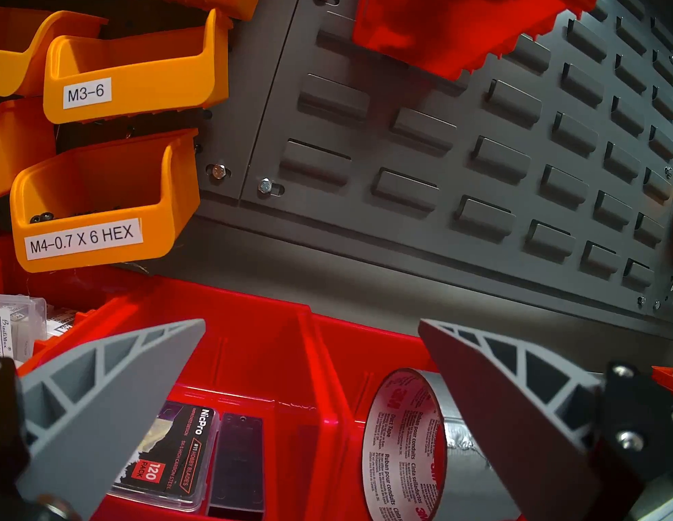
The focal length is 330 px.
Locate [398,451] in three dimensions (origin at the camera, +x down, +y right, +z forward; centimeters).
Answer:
(11.4, 3.7, 19.5)

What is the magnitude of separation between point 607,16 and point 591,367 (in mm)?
434

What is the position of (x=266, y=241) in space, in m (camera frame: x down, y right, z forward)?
(-0.015, -0.061, 0.288)

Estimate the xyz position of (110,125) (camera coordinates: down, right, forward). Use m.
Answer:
(-0.095, -0.160, 0.204)

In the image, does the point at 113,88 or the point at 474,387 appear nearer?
the point at 474,387

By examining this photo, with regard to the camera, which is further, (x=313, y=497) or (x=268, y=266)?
(x=268, y=266)

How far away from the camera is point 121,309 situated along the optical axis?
0.521ft

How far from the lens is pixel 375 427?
8.07 inches

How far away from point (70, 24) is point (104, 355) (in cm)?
19.7

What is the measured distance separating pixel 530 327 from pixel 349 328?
29.3cm

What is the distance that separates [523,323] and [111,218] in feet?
1.435

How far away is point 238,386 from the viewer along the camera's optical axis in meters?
0.228

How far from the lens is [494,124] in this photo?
0.261 m

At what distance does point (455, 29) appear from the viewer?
0.162 metres

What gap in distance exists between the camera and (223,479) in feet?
0.483

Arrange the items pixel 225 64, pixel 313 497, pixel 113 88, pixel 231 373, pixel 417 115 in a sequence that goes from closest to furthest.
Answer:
pixel 313 497, pixel 113 88, pixel 225 64, pixel 231 373, pixel 417 115

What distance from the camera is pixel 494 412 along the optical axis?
78mm

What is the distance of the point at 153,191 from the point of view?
203mm

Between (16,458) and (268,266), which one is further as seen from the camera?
(268,266)

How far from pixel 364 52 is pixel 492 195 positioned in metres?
0.154

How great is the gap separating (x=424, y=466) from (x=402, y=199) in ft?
0.585

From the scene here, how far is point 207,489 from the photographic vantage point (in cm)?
14.0

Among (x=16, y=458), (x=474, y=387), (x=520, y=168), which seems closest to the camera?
(x=16, y=458)
